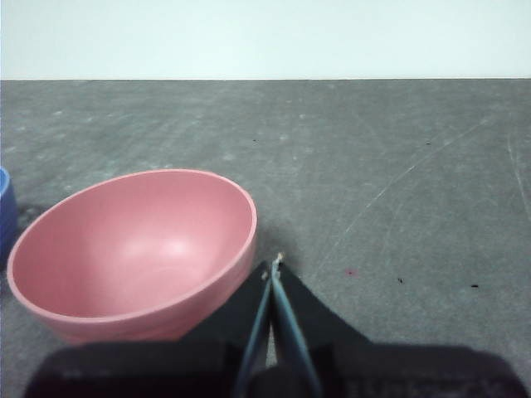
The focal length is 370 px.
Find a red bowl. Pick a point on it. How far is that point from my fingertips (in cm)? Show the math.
Where the fingertips would meet: at (271, 270), depth: about 13.4 cm
Red bowl: at (133, 259), depth: about 30.1 cm
Ahead = object depth - fingertip depth = 30.1 - 13.4 = 16.7 cm
Right of the fingertips: about -11.1 cm
Down from the fingertips: about 2.3 cm
Straight-line distance = sqrt(ahead^2 + right^2 + down^2) = sqrt(16.7^2 + (-11.1)^2 + 2.3^2) = 20.2 cm
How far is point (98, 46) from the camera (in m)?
0.780
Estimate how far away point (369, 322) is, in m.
0.256
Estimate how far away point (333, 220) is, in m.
0.352
